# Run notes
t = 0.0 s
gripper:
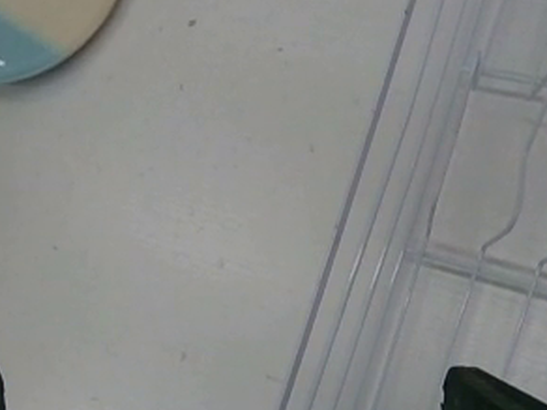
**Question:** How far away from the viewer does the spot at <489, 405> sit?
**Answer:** 4.8 inches

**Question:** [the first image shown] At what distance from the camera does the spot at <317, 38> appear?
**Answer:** 19.4 inches

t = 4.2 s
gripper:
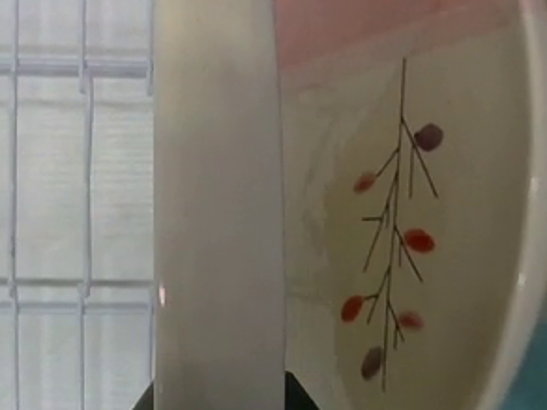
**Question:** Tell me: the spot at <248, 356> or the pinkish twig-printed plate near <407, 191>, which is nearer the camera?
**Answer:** the spot at <248, 356>

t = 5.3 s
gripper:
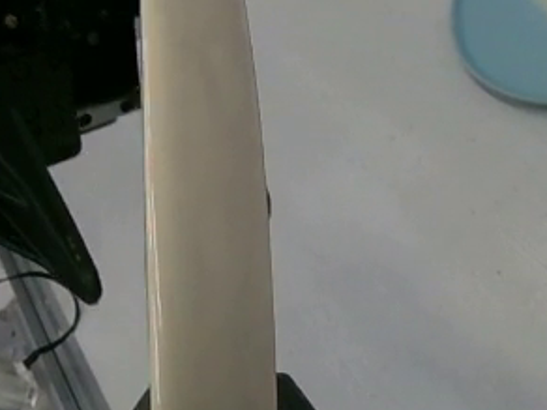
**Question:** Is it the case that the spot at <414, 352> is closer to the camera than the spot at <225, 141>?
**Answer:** no

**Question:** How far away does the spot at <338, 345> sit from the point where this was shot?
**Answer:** 20.8 inches

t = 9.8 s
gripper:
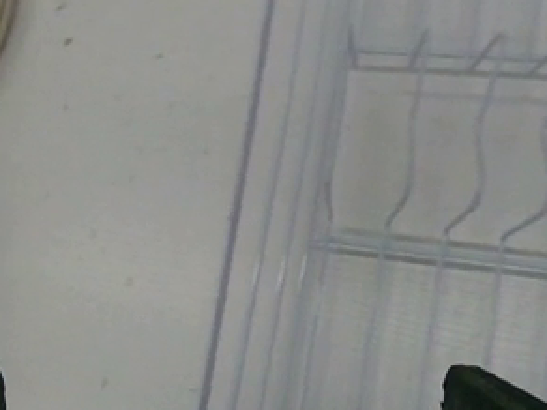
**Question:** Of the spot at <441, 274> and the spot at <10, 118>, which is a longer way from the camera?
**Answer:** the spot at <10, 118>

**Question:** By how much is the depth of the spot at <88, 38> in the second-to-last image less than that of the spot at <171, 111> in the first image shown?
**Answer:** 9.4 inches

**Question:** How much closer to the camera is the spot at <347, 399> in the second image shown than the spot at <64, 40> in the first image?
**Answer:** 13.0 inches

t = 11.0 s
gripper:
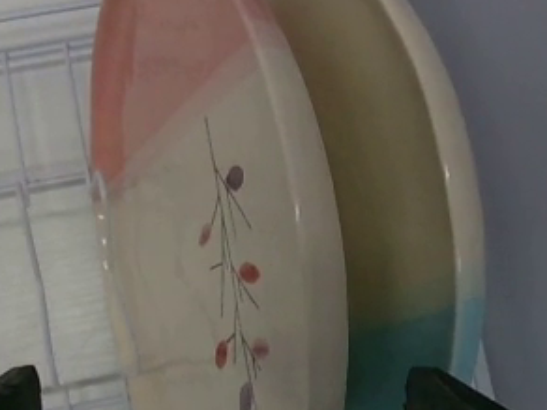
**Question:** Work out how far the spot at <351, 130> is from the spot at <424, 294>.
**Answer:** 2.0 inches

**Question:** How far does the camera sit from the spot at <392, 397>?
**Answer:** 8.0 inches

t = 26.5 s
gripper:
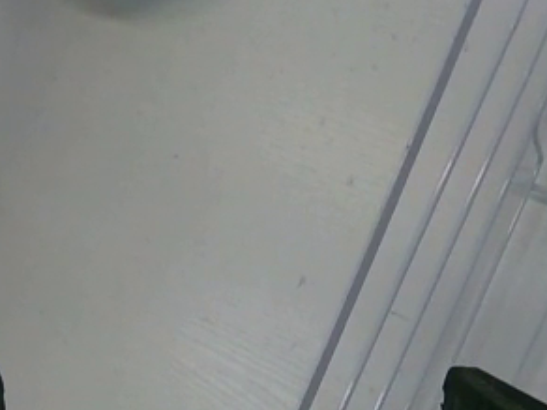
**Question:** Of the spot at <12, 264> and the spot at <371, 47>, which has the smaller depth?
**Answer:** the spot at <371, 47>

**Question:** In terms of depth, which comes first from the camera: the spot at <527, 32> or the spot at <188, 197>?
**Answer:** the spot at <527, 32>

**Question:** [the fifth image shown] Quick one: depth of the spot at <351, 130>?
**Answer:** 8.3 inches

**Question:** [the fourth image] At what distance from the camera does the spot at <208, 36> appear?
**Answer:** 18.8 inches

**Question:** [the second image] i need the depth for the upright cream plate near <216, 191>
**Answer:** 3.5 inches

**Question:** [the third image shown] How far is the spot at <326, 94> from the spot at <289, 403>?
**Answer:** 21.0 inches

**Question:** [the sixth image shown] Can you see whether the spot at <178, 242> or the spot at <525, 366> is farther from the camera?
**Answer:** the spot at <178, 242>

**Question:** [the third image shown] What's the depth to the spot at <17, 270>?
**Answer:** 30.8 inches

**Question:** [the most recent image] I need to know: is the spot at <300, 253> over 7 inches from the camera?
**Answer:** yes

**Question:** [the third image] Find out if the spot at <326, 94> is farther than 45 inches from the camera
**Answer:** no

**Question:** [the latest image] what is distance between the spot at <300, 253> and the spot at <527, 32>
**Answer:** 6.6 inches

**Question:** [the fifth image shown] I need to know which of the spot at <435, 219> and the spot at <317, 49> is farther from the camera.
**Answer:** the spot at <317, 49>

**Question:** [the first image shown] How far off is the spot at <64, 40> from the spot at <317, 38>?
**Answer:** 7.6 inches

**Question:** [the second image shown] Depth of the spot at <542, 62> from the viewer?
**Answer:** 6.3 inches

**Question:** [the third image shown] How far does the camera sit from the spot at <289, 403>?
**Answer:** 4.6 inches

